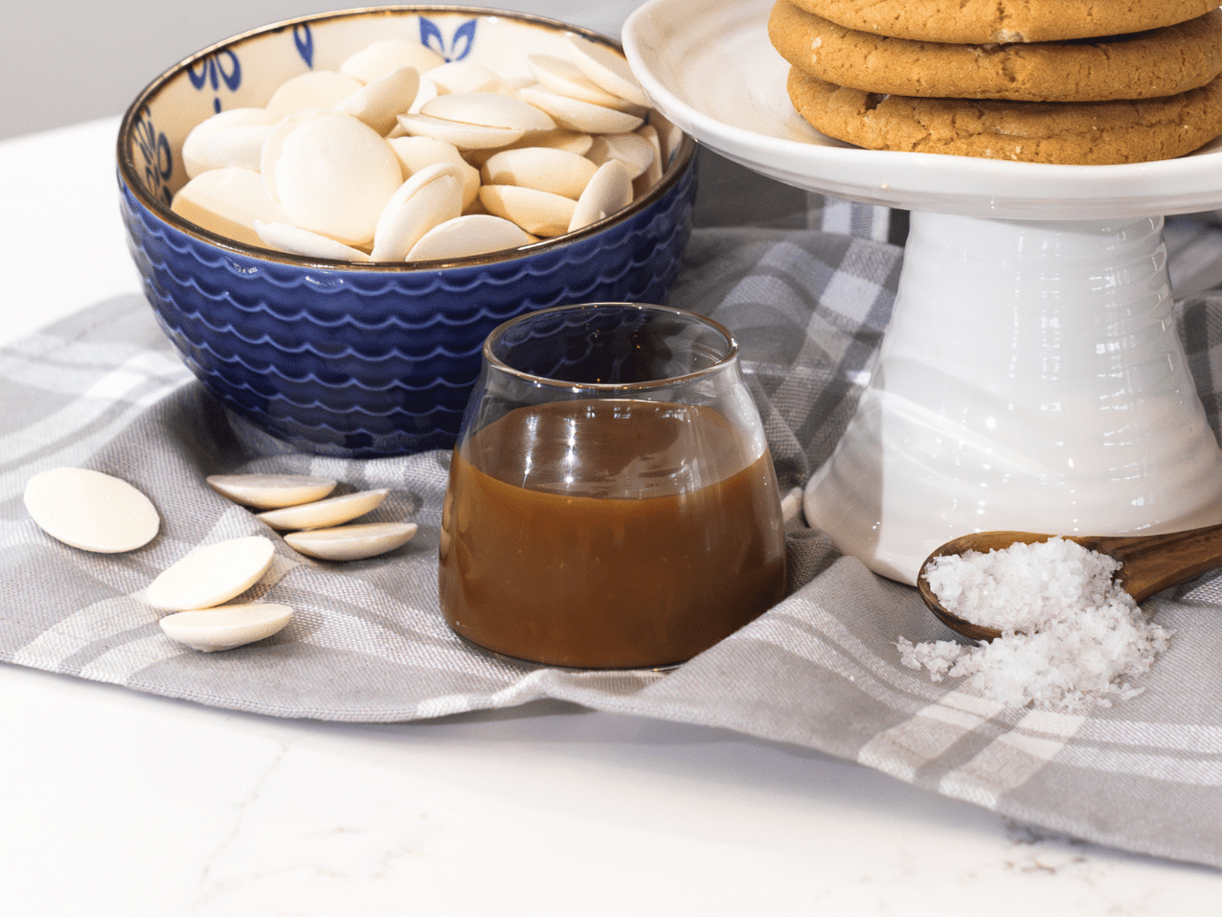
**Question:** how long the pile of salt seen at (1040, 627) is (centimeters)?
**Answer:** It's 5.0 centimeters long.

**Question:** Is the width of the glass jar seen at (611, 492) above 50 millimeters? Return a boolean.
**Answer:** true

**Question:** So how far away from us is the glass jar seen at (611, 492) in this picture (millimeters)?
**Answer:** Maybe 575 millimeters.

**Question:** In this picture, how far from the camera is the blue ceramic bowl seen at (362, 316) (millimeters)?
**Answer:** The blue ceramic bowl seen at (362, 316) sits about 629 millimeters away.

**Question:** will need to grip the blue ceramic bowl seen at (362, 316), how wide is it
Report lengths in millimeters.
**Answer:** Best guess: 111 millimeters.

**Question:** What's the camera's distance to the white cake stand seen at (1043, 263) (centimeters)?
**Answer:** Roughly 61.6 centimeters.

